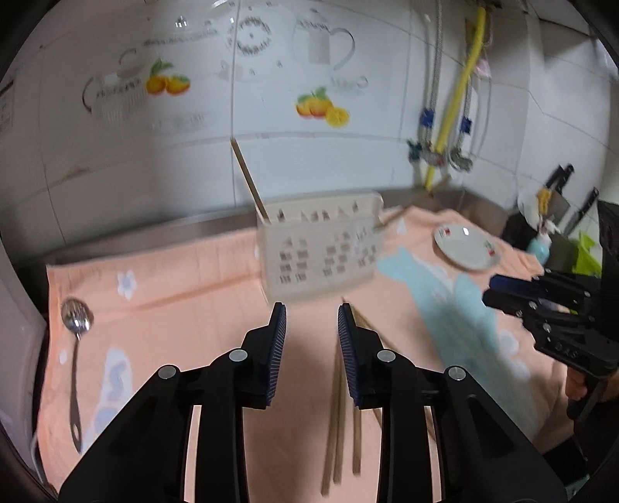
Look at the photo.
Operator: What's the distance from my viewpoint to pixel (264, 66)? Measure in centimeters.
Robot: Roughly 26.2 centimeters from the viewpoint.
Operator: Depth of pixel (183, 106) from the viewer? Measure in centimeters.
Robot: 24.7 centimeters or so.
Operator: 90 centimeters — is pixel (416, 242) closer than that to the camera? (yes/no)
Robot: Yes
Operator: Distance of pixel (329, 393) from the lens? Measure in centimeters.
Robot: The camera is 23.8 centimeters from pixel (329, 393).
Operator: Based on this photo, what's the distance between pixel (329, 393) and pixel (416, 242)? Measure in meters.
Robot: I get 0.404 meters.
